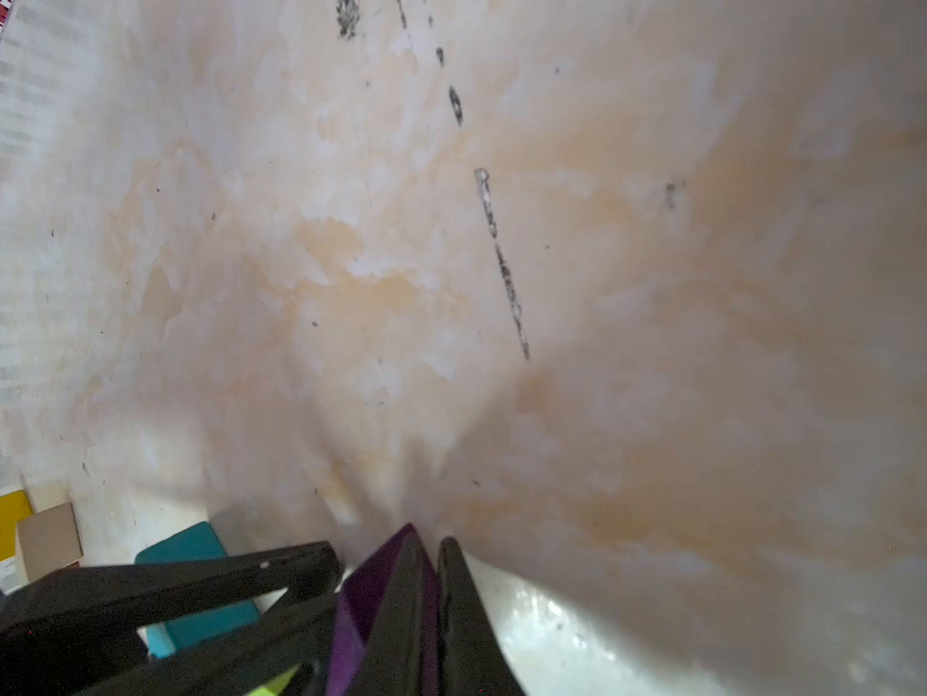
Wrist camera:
gap between jaw tips and the thin dark scratch at pixel (481,172) (inches)? Roughly is fine. Answer: 3 inches.
